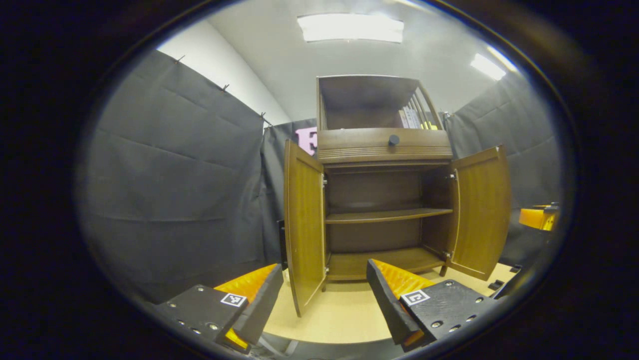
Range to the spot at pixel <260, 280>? I'd say 10.0 centimeters.
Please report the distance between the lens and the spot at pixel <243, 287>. Depth: 8.4 centimeters.
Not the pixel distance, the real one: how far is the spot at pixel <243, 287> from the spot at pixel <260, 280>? About 1.8 centimeters, straight-line.
